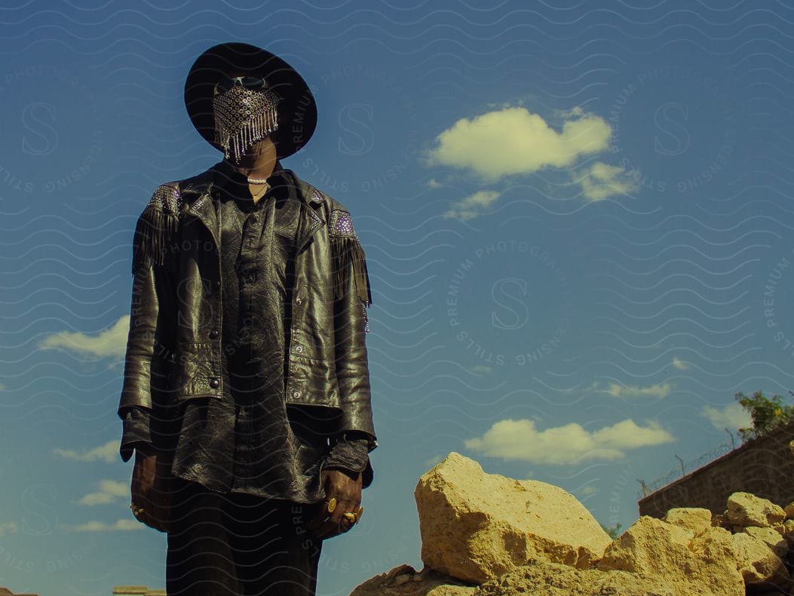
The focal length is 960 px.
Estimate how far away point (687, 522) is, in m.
7.30
